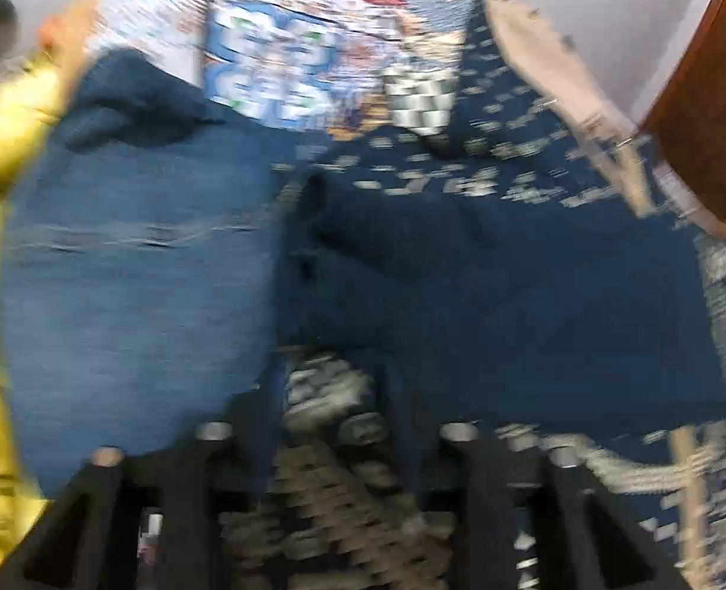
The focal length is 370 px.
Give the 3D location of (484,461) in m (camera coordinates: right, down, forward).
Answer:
(0.028, 0.037, 0.073)

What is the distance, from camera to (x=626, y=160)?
208 mm

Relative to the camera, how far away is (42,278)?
0.413 ft

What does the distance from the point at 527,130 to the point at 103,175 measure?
26.9 centimetres

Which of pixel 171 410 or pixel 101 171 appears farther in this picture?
pixel 101 171

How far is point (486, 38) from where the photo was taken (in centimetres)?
27.4

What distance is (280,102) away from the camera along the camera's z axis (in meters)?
0.27

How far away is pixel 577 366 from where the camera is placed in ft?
0.45

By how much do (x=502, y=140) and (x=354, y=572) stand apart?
0.766 feet

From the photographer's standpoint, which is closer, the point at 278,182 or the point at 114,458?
the point at 114,458

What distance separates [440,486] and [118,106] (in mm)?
238

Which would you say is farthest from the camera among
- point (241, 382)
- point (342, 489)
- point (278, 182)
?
point (278, 182)

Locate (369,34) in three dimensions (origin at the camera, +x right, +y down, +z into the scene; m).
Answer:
(0.011, -0.263, 0.300)

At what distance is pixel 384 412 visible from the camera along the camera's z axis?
106mm

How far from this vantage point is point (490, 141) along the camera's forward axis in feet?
0.66

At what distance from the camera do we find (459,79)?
0.23 meters

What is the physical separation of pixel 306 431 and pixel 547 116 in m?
0.26

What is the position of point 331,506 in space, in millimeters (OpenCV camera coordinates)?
(-10, 73, 109)

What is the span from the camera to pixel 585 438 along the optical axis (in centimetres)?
12.6

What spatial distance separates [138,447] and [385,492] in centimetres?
10.0

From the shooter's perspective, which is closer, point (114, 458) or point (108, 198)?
point (114, 458)

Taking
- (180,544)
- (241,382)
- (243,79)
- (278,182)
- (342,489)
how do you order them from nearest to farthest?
(180,544), (342,489), (241,382), (278,182), (243,79)

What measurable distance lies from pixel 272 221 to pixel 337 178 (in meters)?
0.05
